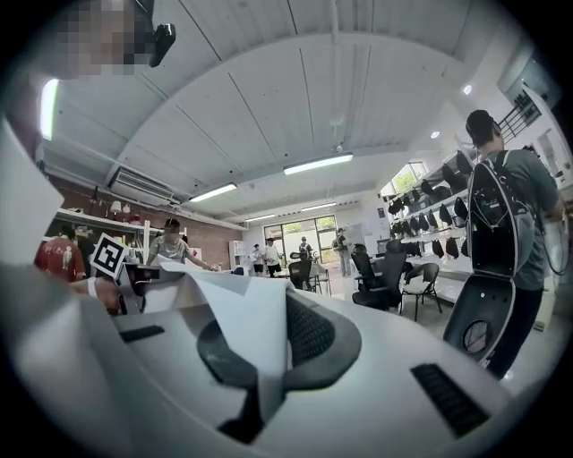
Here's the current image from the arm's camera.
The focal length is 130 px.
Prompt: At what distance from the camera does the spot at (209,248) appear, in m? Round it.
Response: 4.38 m

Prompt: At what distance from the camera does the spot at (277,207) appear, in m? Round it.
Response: 4.42 m

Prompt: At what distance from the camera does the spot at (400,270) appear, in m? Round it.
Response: 1.21 m

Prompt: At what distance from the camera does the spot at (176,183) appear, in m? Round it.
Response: 2.49 m

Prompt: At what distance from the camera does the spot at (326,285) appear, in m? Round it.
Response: 3.55 m

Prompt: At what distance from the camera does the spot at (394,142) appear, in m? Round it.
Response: 1.98 m

